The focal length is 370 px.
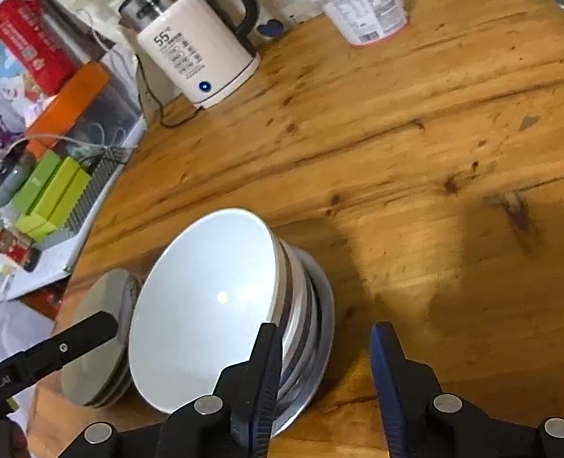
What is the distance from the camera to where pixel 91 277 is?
0.500 metres

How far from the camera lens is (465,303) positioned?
176 mm

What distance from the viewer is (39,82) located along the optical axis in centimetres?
70.1

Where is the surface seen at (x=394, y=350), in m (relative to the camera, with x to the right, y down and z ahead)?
(0.032, 0.036, 0.101)

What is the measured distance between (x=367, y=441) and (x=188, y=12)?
57.7 cm

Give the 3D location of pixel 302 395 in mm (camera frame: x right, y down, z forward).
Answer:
(8, 77, 159)

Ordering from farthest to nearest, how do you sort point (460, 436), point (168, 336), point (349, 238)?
1. point (349, 238)
2. point (168, 336)
3. point (460, 436)

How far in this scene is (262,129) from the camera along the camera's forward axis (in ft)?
1.401

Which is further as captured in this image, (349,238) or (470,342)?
(349,238)

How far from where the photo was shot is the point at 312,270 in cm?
19.7

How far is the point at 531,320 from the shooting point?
0.148m

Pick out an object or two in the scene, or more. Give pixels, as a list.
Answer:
- plates (103, 353)

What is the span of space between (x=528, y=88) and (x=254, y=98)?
1.216ft

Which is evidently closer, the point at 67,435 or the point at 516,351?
the point at 516,351

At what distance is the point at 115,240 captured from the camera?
20.25 inches

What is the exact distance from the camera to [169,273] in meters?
0.221

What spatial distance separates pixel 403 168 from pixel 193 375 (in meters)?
0.198

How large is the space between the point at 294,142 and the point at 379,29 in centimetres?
18.2
